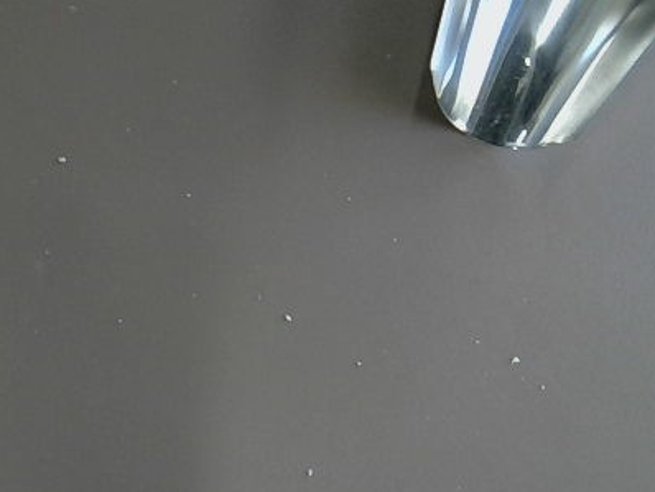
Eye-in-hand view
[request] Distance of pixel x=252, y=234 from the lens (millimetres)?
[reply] 325 millimetres
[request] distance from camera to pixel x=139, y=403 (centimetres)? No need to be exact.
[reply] 32 centimetres
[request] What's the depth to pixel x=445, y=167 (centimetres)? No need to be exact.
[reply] 33 centimetres
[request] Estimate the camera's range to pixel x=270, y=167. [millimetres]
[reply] 325 millimetres
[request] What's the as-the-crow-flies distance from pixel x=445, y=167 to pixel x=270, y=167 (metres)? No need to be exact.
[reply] 0.07 metres
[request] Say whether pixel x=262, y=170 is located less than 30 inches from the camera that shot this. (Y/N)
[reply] Y
